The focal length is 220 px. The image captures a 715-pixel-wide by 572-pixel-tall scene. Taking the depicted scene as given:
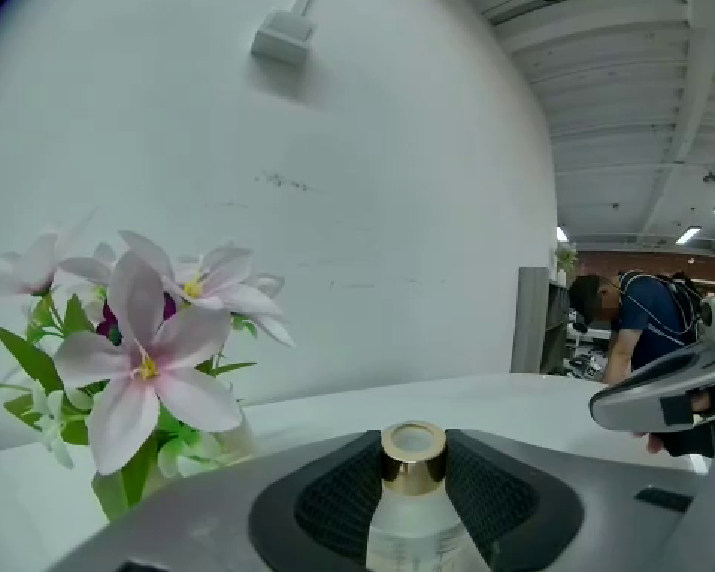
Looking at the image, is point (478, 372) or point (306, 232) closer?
point (306, 232)

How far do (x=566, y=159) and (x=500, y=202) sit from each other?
227.8 cm

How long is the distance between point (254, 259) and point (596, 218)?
192.39 inches

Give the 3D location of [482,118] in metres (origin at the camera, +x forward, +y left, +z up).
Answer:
(0.622, -0.390, 0.595)

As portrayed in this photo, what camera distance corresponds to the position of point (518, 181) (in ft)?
2.604

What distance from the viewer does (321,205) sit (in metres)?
0.348

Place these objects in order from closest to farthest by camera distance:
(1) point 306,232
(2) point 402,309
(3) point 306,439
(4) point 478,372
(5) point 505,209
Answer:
(3) point 306,439
(1) point 306,232
(2) point 402,309
(4) point 478,372
(5) point 505,209

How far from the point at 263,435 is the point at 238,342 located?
0.399 feet

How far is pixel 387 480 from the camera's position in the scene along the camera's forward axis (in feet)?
0.262

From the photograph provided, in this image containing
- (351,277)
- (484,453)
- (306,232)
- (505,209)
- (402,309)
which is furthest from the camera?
(505,209)

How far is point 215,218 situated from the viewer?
0.272 meters

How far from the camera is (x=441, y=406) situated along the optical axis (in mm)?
272

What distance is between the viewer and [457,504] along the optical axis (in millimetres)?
61

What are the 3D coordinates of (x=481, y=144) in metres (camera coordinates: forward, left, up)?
(0.611, -0.370, 0.475)

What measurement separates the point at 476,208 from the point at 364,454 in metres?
0.686

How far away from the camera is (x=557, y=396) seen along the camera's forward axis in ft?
0.814

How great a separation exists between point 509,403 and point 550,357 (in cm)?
124.8

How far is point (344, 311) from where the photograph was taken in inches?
14.57

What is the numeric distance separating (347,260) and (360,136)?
0.741ft

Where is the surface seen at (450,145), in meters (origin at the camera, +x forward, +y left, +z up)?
(0.518, -0.221, 0.374)

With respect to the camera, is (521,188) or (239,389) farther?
(521,188)

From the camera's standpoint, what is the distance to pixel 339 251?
36.6 centimetres

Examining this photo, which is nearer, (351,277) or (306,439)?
(306,439)
